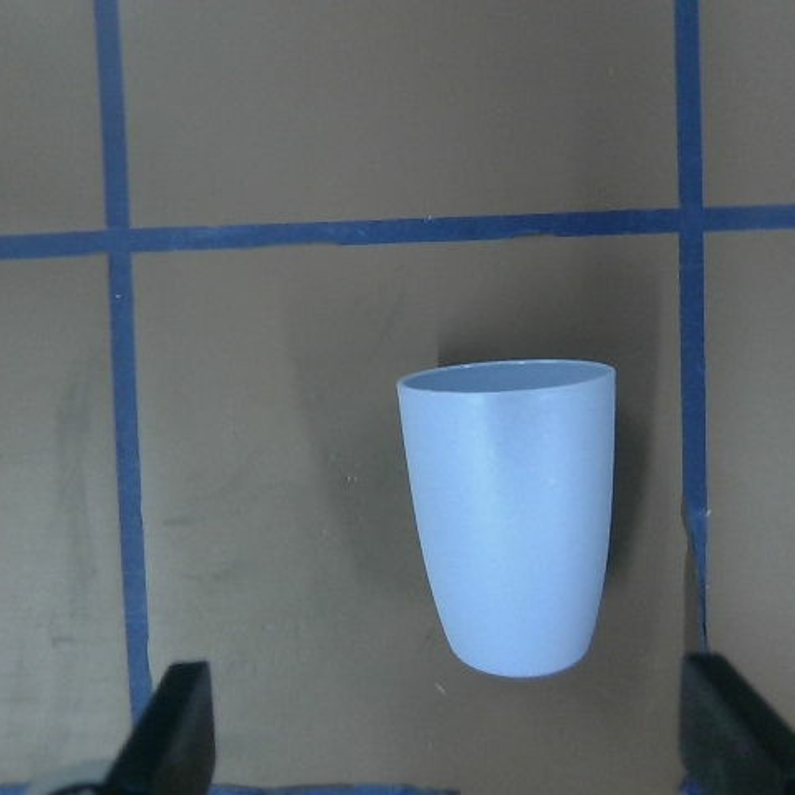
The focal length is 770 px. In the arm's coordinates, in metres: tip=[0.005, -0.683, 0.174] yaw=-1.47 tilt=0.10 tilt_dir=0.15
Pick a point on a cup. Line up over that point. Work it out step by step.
Cup: at (507, 439)
Going straight down, the gripper lands at: (421, 553)
Gap right in the picture ≈ 0.029 m
Gap up in the picture ≈ 0.044 m
Picture right, in the arm's axes = (cos(yaw), sin(yaw)) = (cos(-1.47), sin(-1.47)) = (0.101, -0.995)
Picture up, in the arm's axes = (-sin(yaw), cos(yaw)) = (0.995, 0.101)
Move = gap right × picture right + gap up × picture up = 0.029 × (0.101, -0.995) + 0.044 × (0.995, 0.101) = (0.047, -0.024) m
New position = tip + move = (0.005, -0.683) + (0.047, -0.024) = (0.052, -0.707) m
Length of the move = √(0.047² + (-0.024)²) = 0.053 m
Lined up before the move (within 0.02 m)? 0.053 ≥ 0.02, so no
